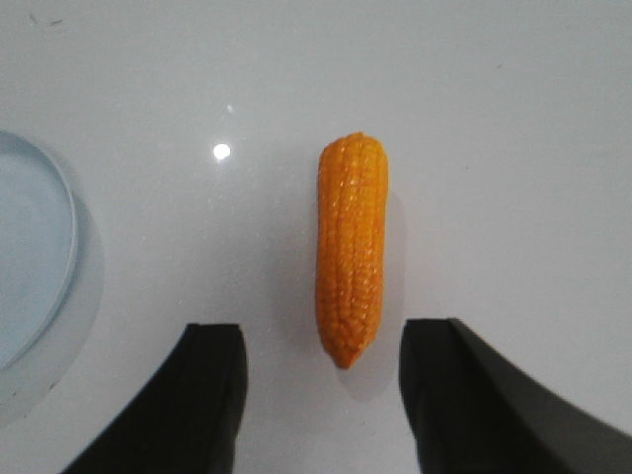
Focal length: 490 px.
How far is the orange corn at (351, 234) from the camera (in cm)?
28.8
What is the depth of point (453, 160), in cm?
33.3
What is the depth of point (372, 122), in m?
0.348
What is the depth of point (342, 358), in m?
0.268
